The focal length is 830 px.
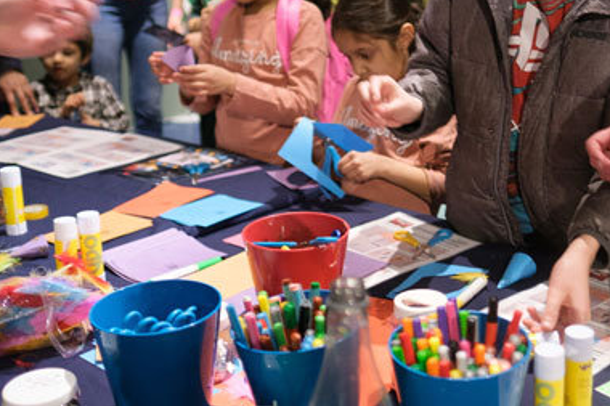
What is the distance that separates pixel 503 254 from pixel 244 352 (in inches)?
27.4

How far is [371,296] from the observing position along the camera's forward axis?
1.48m

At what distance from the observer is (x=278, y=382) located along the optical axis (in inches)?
41.7

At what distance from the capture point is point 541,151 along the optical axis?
1.58m

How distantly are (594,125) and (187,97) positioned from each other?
1.74 metres

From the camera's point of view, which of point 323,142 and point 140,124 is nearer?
point 323,142

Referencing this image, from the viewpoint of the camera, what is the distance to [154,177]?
90.5 inches

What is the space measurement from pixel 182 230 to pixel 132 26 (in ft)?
9.95

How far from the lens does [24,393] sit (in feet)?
3.72

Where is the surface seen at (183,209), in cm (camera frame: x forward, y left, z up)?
(200, 27, -1)

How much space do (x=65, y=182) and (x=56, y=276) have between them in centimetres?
80

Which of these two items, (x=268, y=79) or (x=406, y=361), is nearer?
(x=406, y=361)

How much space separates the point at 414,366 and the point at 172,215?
3.50ft

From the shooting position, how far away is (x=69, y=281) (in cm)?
153

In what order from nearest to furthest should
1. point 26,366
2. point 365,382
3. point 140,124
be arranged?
point 365,382 < point 26,366 < point 140,124

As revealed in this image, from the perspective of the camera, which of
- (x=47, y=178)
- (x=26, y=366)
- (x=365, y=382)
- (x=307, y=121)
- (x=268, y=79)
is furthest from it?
(x=268, y=79)

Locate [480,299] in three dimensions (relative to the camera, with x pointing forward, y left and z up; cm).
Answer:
(144, -30, -17)

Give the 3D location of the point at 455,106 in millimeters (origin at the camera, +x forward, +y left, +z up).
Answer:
(1720, -315, 202)

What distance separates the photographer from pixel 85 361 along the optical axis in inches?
54.8

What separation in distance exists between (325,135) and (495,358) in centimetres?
111

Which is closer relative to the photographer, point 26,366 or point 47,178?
point 26,366

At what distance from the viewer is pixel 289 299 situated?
3.65 feet

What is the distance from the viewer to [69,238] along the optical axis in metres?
1.70
